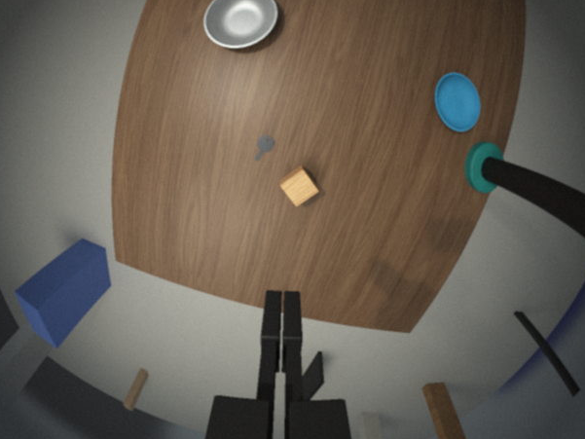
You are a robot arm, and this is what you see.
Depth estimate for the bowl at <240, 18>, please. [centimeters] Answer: ~26.2 centimeters.
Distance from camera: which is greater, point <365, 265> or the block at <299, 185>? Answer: Point <365, 265>.
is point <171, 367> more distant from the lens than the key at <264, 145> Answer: Yes.
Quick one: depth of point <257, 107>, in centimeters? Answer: ~32.0 centimeters.
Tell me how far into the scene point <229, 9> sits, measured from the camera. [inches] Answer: ~10.0 inches.
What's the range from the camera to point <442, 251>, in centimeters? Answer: ~40.3 centimeters.
